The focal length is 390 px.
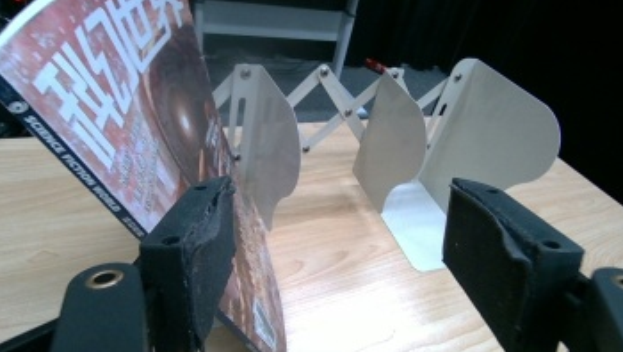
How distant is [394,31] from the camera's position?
2402 mm

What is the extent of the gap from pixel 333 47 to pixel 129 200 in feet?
7.72

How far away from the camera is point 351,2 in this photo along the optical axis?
189.2 cm

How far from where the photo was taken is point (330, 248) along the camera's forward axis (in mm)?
394

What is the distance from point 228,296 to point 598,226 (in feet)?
1.72

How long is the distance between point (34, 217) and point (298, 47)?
2132mm

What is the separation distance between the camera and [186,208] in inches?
3.20

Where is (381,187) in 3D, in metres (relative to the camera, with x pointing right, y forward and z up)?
(0.074, 0.410, -0.012)

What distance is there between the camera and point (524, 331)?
0.07 metres

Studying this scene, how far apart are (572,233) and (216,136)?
0.46 meters

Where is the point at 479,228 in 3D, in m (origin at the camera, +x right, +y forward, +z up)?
(0.037, 0.085, -0.012)

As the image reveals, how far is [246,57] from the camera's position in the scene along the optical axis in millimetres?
2220

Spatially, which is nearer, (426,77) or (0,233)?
(0,233)

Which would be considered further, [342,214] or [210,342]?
[342,214]

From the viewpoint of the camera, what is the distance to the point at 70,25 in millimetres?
158

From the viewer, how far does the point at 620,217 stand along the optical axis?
0.55 meters

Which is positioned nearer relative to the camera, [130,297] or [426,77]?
[130,297]
